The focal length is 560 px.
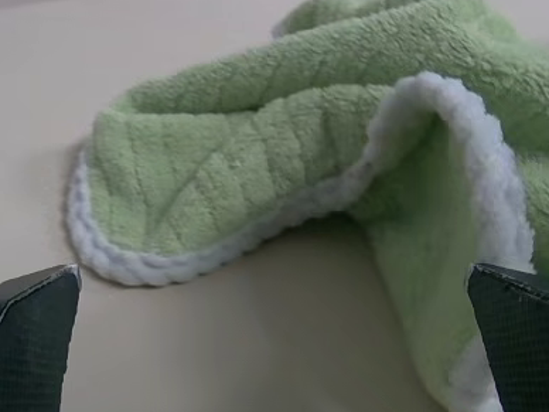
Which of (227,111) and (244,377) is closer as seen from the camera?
(244,377)

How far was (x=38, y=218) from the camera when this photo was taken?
18.2cm

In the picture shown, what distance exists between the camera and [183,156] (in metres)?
0.198

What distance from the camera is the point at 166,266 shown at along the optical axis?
0.166 m

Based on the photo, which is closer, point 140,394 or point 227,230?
point 140,394

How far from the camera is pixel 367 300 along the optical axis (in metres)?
0.163

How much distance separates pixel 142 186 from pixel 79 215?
0.080 feet

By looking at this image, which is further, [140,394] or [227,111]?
[227,111]

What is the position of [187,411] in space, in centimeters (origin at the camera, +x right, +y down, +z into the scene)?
(-2.1, 4.9, 12.9)

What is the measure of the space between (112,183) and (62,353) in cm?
11.6

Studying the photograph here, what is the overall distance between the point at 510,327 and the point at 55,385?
7.3cm

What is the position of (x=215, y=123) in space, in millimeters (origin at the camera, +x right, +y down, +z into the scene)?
(-21, -30, 201)

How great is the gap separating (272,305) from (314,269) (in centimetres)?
2.0

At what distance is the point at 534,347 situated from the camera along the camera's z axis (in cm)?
8.3

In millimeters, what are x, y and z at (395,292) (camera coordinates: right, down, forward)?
(35, 25, 164)

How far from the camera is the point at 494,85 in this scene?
16.4cm

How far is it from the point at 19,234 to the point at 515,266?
0.146 metres

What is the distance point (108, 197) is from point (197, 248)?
0.139ft

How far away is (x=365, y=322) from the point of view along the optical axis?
0.514ft

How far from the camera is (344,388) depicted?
14.0 cm

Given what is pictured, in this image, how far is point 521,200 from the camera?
0.131 m
